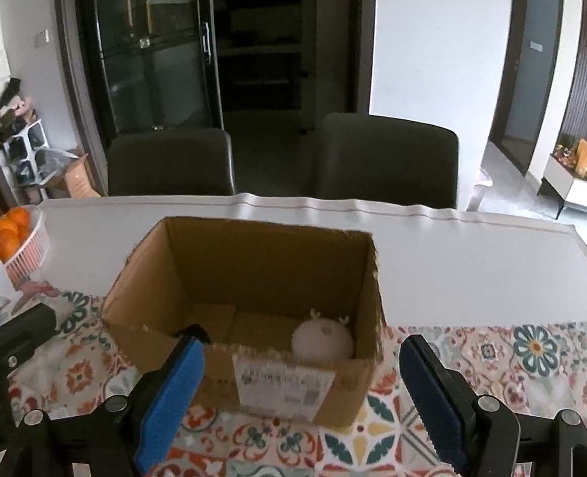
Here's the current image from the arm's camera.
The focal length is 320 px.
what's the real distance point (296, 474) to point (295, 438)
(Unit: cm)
4.1
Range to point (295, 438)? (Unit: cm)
28.5
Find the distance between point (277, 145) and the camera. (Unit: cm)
259.4
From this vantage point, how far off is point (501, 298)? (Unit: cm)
41.8
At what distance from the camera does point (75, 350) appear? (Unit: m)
0.361
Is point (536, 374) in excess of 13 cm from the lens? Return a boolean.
True
